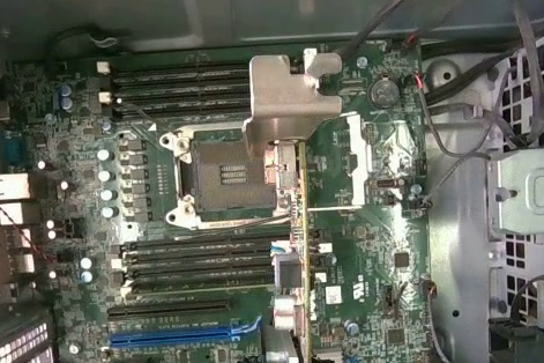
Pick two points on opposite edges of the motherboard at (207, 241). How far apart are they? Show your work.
True size: about 28.3 cm
Endpoints: (44, 251), (426, 228)
Size in pixels = sqrt((426 - 44)^2 + (251 - 228)^2) = 383 px
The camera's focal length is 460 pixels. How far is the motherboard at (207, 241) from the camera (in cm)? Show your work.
Distance from the camera = focal length * true size / size in pixels = 460 * 28.3 / 383 = 34.0 cm
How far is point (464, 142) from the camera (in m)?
0.35
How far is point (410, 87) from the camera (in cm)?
33.1
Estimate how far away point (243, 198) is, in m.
0.33
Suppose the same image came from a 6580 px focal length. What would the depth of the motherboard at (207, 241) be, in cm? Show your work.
Distance from the camera = focal length * true size / size in pixels = 6580 * 28.3 / 383 = 486.2 cm
